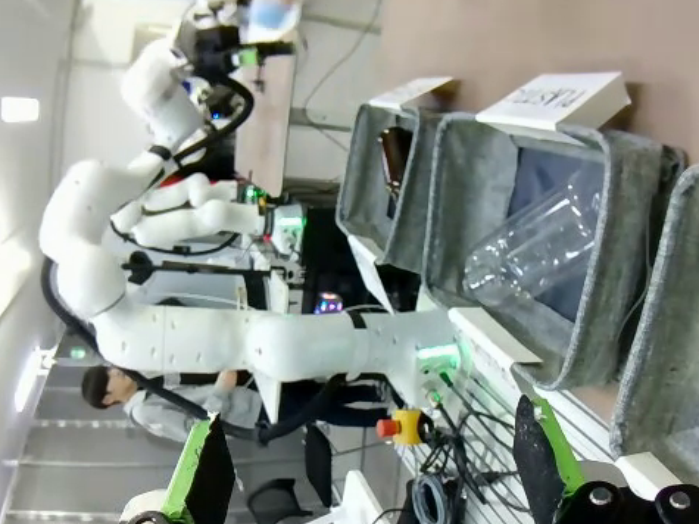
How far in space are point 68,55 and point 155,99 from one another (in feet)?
16.234

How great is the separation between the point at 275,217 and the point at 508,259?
5.132 feet

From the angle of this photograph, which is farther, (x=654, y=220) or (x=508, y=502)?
(x=508, y=502)

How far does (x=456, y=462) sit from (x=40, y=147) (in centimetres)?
489.8

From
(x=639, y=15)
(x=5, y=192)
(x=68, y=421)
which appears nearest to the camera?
(x=639, y=15)

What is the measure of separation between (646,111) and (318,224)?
1685 millimetres

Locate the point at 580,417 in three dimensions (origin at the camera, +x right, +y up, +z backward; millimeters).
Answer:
(285, -188, -600)

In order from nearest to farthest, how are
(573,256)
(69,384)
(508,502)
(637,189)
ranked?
(637,189) < (573,256) < (508,502) < (69,384)

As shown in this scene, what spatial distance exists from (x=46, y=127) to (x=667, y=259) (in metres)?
5.429

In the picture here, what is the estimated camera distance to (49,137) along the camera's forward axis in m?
4.680

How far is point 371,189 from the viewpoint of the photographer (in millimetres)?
961

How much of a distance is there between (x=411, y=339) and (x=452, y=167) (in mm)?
426

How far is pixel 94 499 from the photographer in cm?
335.3

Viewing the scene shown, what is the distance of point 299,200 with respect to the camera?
6.969 ft

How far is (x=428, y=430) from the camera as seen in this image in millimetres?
1050

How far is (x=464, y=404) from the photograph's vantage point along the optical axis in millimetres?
919

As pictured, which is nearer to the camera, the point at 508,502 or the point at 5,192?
the point at 508,502

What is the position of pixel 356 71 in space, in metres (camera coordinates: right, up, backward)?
(0.038, 1.007, -2.718)

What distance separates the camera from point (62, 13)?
4561 mm

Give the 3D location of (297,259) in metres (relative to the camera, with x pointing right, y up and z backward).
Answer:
(-0.206, 0.010, -2.144)

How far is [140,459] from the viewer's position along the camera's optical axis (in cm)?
384.9

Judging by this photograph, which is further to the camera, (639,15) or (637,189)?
(639,15)

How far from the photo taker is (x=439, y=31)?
2.629 ft
